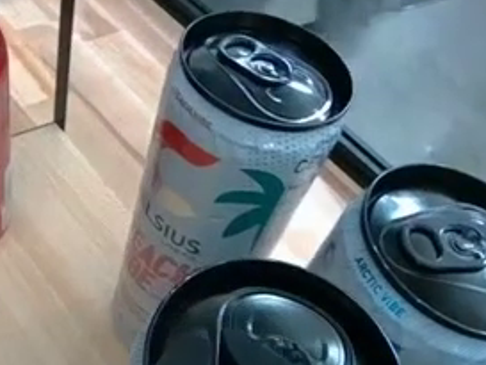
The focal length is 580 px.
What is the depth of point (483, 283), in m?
0.141
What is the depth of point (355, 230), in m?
0.146
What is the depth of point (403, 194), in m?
0.154
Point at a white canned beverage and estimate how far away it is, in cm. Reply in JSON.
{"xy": [257, 81], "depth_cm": 16.9}
